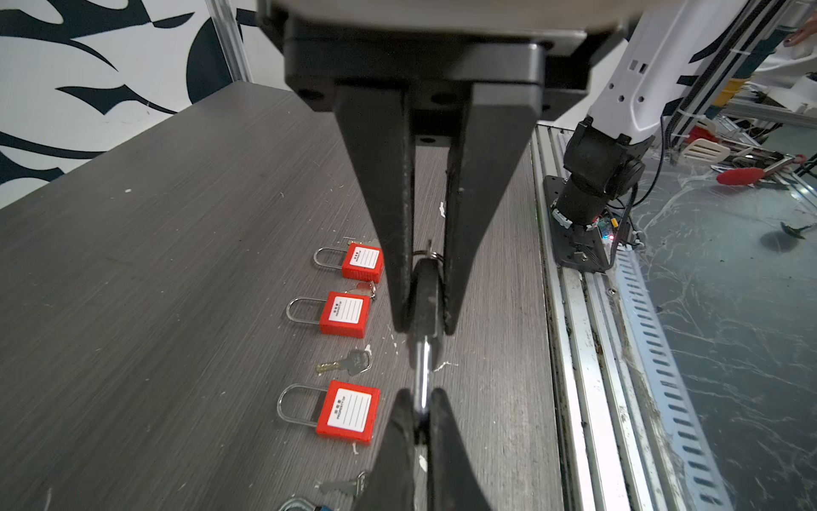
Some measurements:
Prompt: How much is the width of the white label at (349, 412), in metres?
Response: About 0.030 m, judging by the image.

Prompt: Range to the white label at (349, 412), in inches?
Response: Somewhere near 9.4 in.

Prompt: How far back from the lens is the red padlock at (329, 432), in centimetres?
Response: It's roughly 23.0 cm from the lens.

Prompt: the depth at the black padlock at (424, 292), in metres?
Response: The depth is 0.096 m.

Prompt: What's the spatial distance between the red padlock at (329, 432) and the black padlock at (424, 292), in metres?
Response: My estimate is 0.198 m.

